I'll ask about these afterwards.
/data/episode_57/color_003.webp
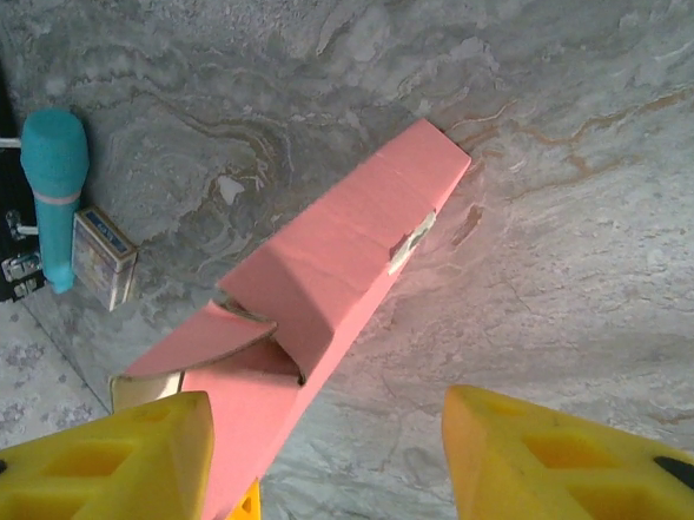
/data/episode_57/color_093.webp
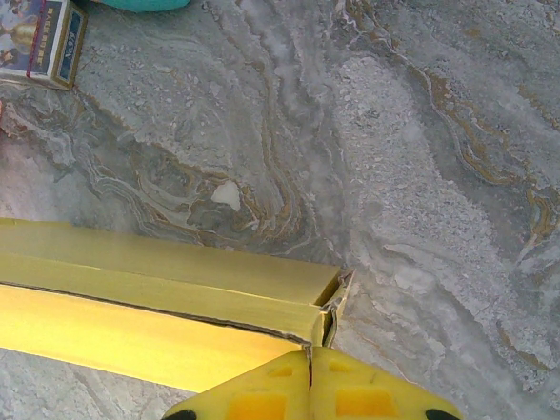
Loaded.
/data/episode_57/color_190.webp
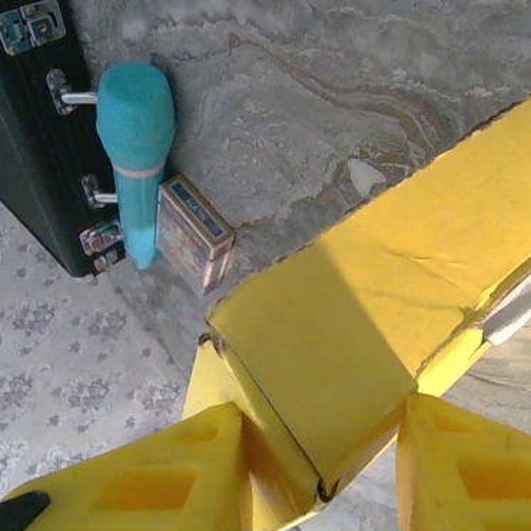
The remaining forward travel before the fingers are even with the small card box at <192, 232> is 268 mm.
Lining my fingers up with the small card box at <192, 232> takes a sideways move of 87 mm to the left.
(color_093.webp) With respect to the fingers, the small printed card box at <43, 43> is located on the left.
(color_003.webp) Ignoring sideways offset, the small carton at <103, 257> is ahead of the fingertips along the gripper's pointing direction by 277 mm.
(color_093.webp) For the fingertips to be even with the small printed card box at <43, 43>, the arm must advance 223 mm.
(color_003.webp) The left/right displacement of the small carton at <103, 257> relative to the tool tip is 186 mm to the left.
